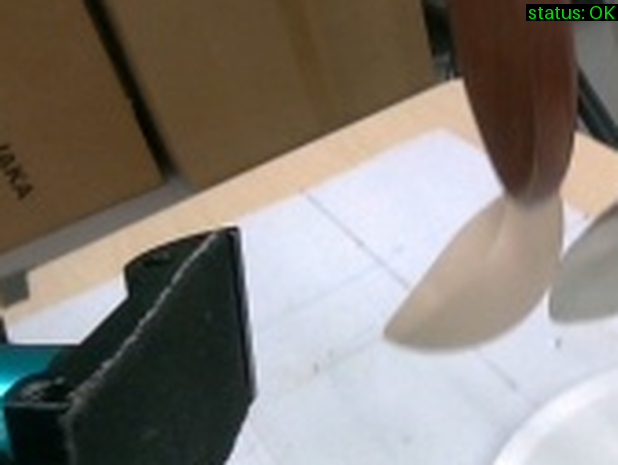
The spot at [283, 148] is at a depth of 2.1m.
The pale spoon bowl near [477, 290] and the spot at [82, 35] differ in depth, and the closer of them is the pale spoon bowl near [477, 290].
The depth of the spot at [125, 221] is 2.0m.
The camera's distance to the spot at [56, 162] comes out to 2.0m.
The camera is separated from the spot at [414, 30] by 2.1m.
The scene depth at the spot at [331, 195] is 0.6m.
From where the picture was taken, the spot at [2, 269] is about 2.0m away.
